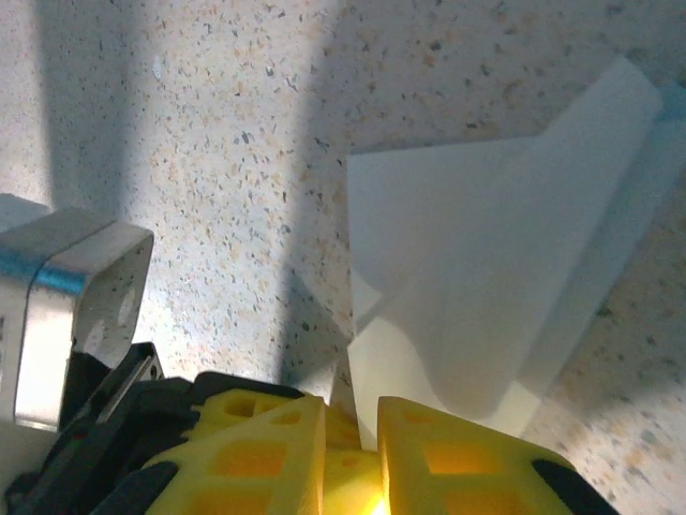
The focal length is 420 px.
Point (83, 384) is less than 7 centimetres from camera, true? no
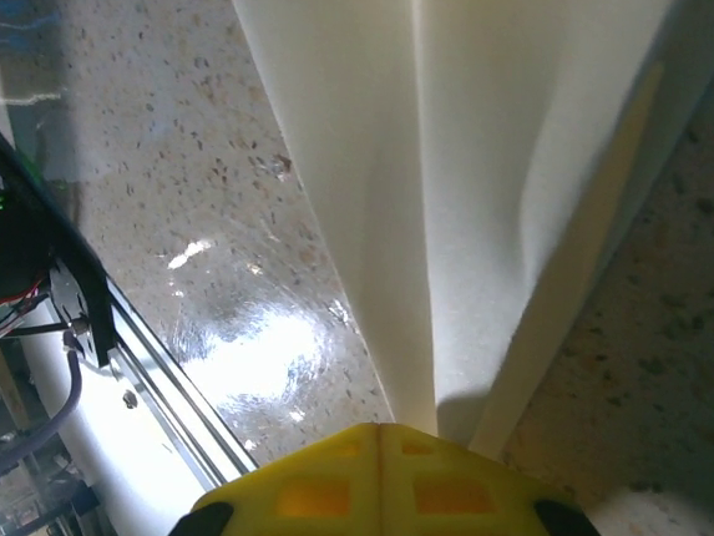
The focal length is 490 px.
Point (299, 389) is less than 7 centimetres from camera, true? no
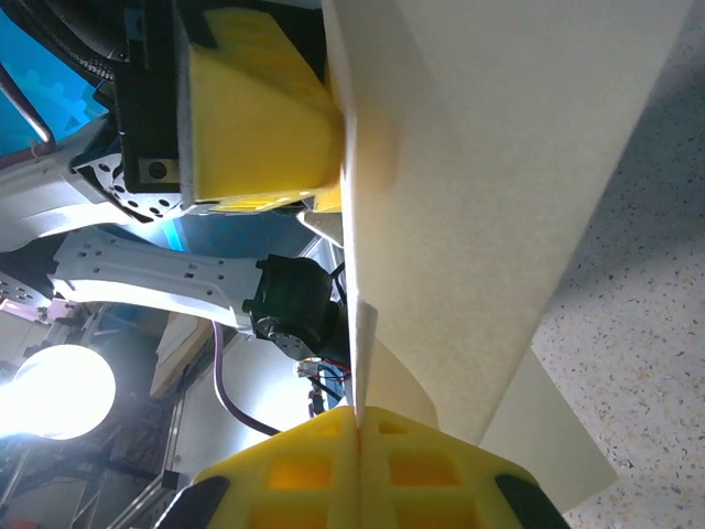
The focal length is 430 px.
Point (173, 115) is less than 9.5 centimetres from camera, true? no
